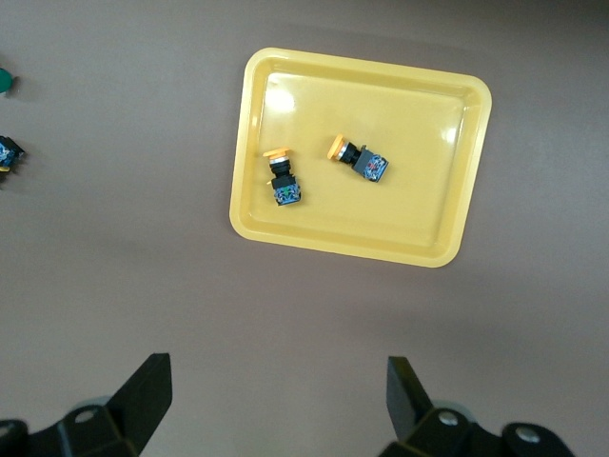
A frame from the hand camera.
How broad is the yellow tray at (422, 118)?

The yellow tray at (422, 118): about 33.1 cm.

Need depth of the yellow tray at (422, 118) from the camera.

I'd estimate 52.1 cm.

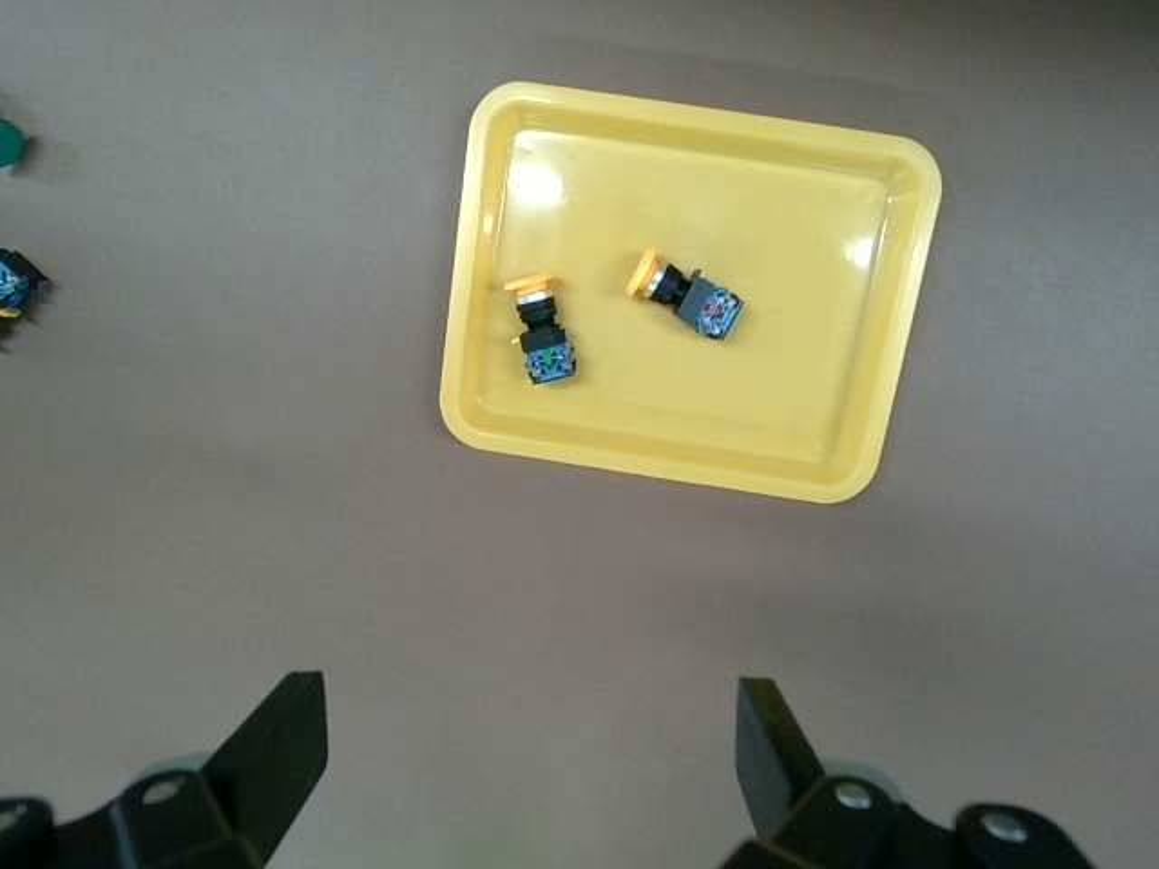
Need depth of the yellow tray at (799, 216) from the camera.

I'd estimate 51.9 cm.

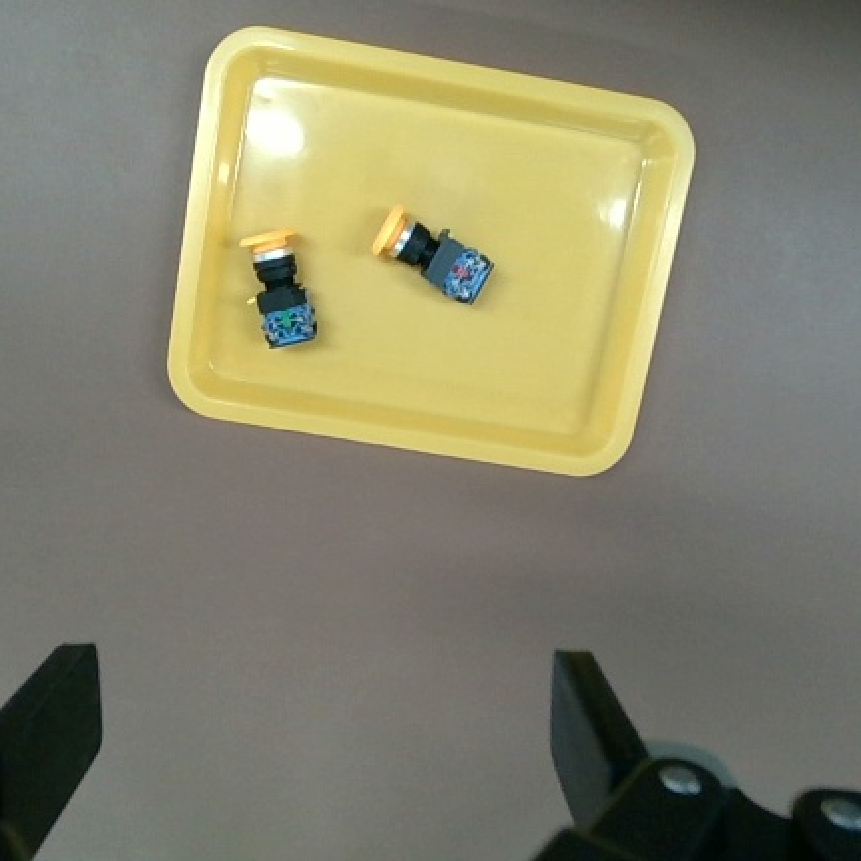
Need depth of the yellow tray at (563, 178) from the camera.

I'd estimate 55.0 cm.

